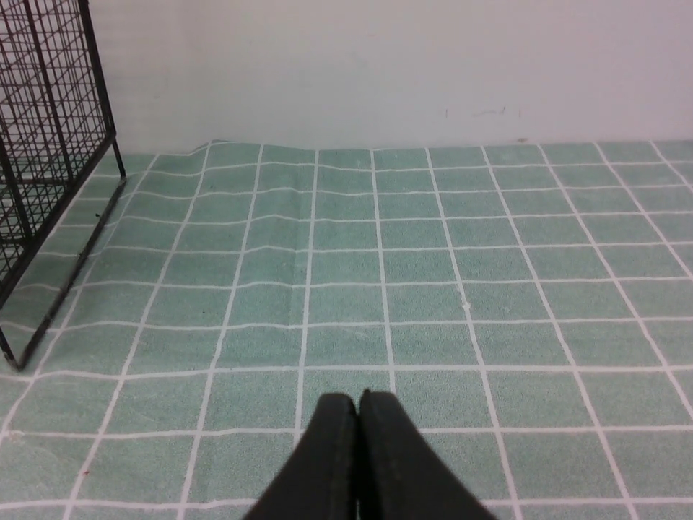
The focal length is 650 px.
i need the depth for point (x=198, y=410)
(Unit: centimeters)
32.9 centimeters.
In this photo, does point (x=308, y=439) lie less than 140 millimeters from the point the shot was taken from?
Yes.
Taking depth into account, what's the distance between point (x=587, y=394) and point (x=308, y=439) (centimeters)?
27.1 centimeters.
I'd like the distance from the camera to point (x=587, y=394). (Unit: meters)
0.332 meters.
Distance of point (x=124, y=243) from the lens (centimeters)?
45.7 centimeters.
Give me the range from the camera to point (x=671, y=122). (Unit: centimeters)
56.5 centimeters.
